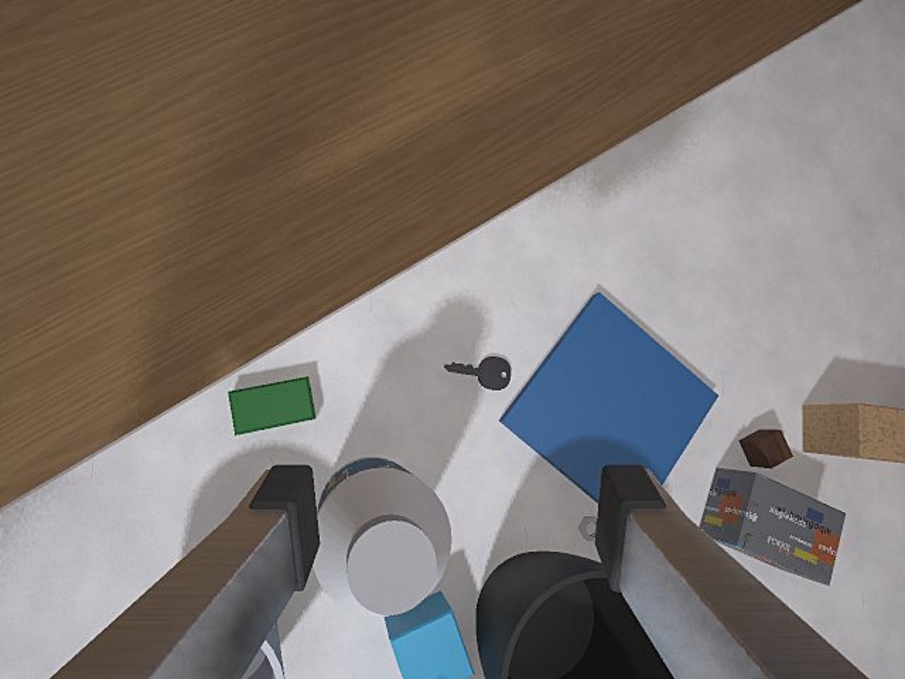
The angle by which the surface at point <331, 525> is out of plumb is 31°.
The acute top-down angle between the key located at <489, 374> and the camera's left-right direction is 7°.
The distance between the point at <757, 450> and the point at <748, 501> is 45 millimetres.
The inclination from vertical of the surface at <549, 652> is 90°.
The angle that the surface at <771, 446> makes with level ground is 1°.
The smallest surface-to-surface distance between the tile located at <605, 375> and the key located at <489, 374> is 9 millimetres.
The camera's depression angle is 75°.
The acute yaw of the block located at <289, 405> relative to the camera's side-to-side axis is 12°.
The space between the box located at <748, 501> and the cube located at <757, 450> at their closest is 10 millimetres.
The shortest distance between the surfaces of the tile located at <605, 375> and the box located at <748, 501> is 29 millimetres.
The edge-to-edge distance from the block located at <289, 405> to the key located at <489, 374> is 78 millimetres.
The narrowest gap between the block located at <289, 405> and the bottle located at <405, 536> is 30 millimetres.
